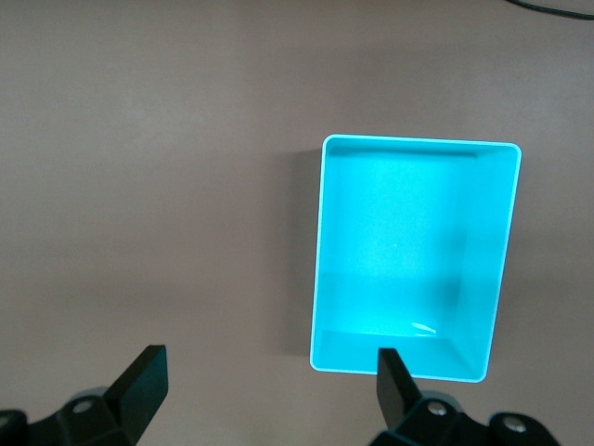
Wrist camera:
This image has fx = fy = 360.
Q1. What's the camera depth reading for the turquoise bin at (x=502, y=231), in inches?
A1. 18.2 inches

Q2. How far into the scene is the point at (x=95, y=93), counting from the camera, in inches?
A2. 21.5 inches

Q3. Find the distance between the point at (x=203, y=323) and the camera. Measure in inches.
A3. 23.7 inches

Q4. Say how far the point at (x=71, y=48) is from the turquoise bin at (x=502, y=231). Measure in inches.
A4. 26.4 inches

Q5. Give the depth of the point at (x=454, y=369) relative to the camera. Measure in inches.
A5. 19.8 inches

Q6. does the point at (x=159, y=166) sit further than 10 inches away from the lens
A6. Yes

